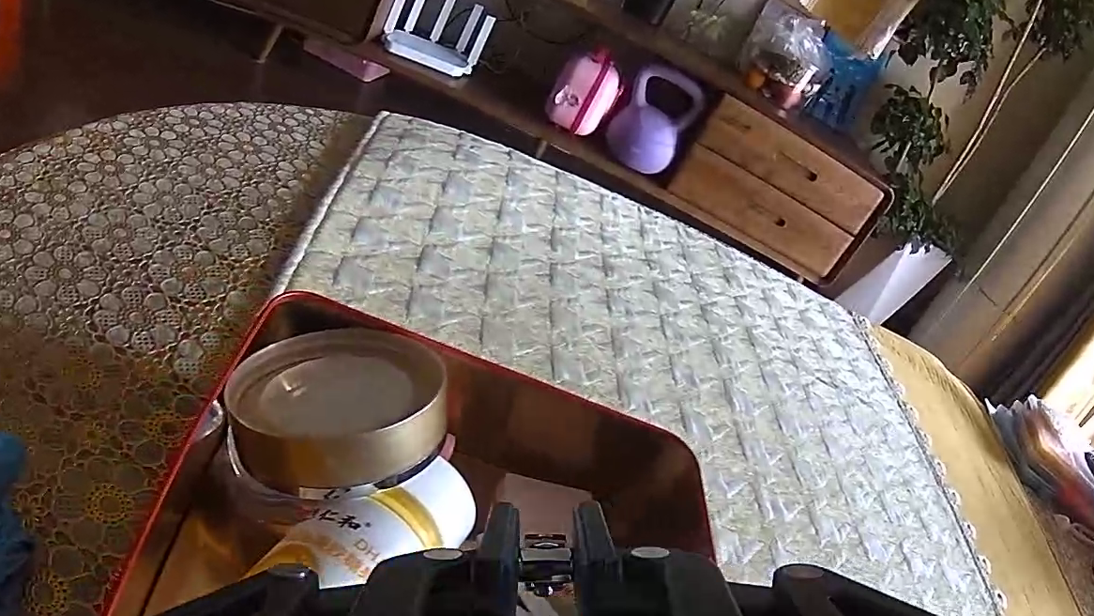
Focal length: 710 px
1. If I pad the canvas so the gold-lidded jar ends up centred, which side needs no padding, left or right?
right
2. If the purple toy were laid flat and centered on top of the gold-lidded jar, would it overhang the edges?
yes
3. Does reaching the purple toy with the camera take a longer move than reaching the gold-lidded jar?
yes
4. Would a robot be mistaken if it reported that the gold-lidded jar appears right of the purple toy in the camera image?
yes
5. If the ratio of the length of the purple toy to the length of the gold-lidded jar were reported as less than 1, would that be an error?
yes
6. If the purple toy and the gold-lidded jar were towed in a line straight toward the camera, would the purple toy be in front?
no
